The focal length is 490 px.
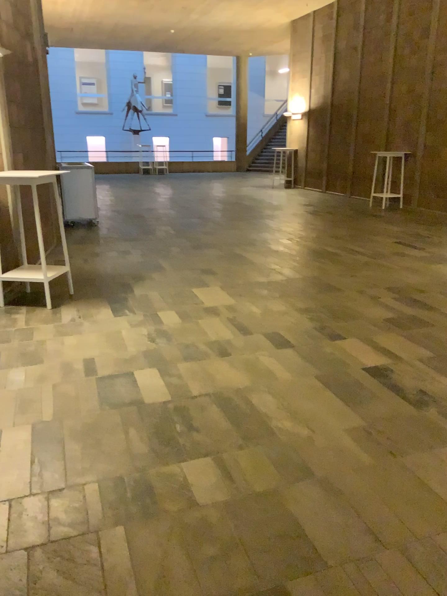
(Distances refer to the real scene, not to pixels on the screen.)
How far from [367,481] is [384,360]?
1356 millimetres

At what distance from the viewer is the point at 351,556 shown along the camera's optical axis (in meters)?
1.85

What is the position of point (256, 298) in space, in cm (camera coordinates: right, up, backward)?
(32, -6, -468)

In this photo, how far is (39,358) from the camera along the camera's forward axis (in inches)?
136

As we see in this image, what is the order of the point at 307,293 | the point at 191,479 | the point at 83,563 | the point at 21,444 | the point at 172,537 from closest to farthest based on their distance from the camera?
the point at 83,563, the point at 172,537, the point at 191,479, the point at 21,444, the point at 307,293

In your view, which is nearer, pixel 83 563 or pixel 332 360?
pixel 83 563

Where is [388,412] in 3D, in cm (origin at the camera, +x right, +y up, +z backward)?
(94, -68, -280)

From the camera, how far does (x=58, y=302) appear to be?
455 cm

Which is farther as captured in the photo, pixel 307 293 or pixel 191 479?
pixel 307 293

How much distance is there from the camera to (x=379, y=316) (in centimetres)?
427

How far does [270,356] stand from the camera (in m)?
3.50

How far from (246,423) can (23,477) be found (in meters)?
1.13

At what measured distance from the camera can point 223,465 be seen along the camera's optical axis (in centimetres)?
234

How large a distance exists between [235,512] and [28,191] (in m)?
3.67

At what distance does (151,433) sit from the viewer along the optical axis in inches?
102

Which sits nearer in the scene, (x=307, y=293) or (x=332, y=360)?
(x=332, y=360)

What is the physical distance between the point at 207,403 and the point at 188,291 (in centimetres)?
208

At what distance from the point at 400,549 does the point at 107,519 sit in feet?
3.79

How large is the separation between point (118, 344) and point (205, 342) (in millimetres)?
642

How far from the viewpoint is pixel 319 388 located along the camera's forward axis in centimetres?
306

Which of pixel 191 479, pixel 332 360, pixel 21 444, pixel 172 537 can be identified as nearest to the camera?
pixel 172 537

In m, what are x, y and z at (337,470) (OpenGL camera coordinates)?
(0.54, -0.84, -2.31)

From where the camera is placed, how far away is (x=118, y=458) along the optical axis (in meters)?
2.38
